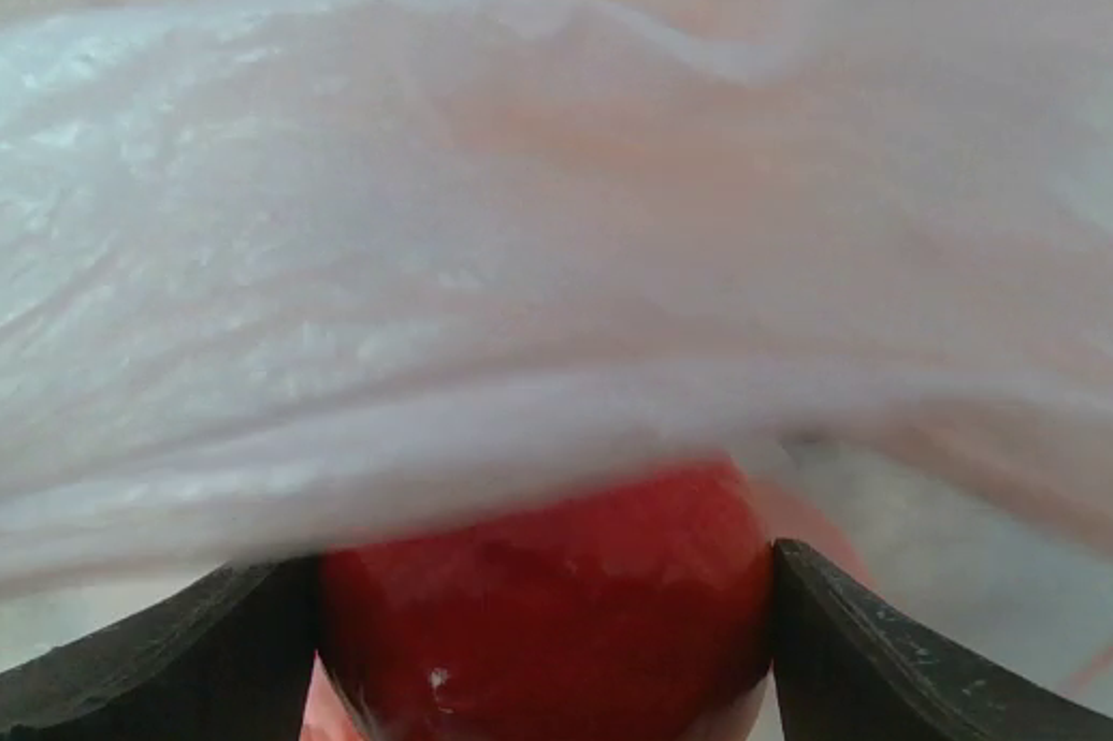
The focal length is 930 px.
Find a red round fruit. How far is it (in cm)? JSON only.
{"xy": [544, 638], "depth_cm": 11.9}
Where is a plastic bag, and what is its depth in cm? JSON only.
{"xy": [241, 241], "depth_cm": 20.7}
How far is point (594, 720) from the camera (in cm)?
12.0
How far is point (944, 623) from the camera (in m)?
0.246
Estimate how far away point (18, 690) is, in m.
0.083
